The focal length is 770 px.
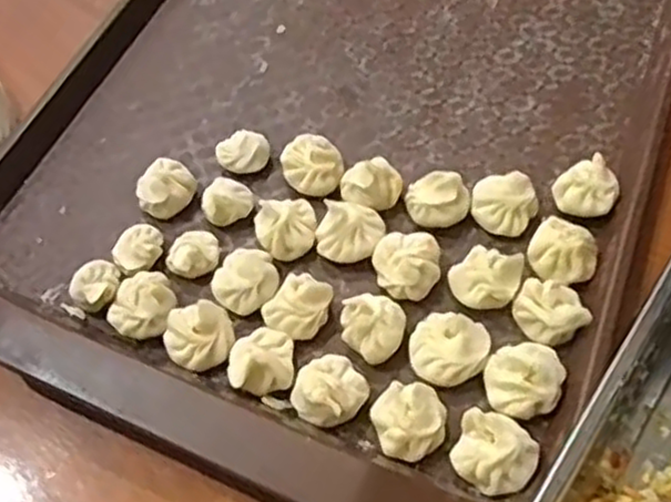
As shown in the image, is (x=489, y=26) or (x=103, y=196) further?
(x=489, y=26)

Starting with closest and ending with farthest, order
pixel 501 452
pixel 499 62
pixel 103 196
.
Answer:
pixel 501 452 → pixel 103 196 → pixel 499 62

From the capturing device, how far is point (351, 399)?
1.035ft

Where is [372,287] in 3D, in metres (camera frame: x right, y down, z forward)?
(0.016, 0.016, 0.353)

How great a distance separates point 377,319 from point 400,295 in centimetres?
2.3

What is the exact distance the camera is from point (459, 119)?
1.330 feet

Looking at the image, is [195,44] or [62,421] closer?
[62,421]

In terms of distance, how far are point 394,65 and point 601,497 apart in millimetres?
238

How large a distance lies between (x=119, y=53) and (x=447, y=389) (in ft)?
0.88

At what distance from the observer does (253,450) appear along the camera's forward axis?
0.30m

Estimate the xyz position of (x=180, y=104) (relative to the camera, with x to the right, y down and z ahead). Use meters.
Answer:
(-0.086, -0.081, 0.418)

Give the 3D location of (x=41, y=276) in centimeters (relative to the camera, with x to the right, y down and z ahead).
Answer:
(-14.1, 1.2, 36.3)

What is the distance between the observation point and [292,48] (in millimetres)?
435

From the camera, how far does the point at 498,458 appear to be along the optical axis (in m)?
0.30

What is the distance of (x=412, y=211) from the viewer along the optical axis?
0.37m

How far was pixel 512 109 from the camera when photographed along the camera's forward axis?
409 mm

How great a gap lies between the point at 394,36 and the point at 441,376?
20.9 cm

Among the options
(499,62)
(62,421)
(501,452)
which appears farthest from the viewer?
(499,62)

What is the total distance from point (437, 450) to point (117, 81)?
10.51 inches

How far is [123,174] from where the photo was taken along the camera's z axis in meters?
0.39

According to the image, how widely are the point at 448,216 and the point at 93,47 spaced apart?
0.733ft

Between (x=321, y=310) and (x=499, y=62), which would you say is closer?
(x=321, y=310)

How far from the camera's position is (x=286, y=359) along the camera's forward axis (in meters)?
0.33
